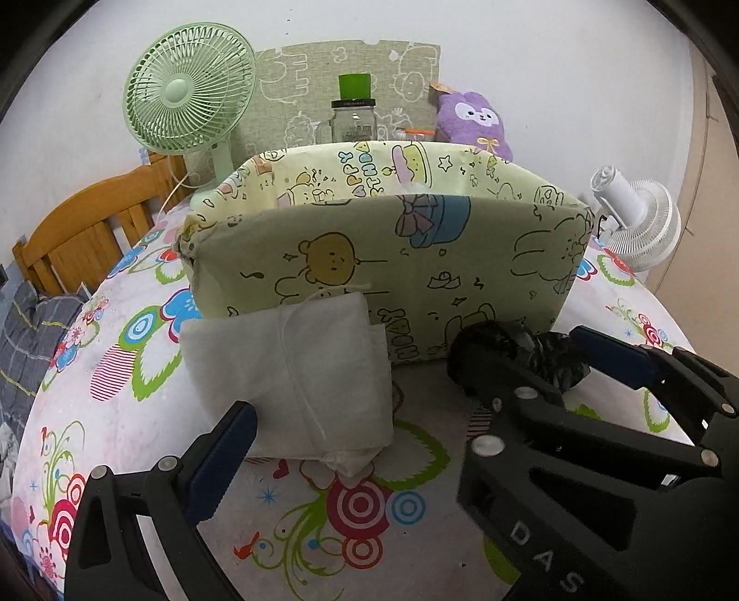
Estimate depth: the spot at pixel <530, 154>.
20.7 inches

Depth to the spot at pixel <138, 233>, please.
20.1 inches

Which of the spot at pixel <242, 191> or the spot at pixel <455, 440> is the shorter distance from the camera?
The spot at pixel <455, 440>

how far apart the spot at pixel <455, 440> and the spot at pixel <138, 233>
31.2 inches

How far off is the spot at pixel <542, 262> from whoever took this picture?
4.6 inches

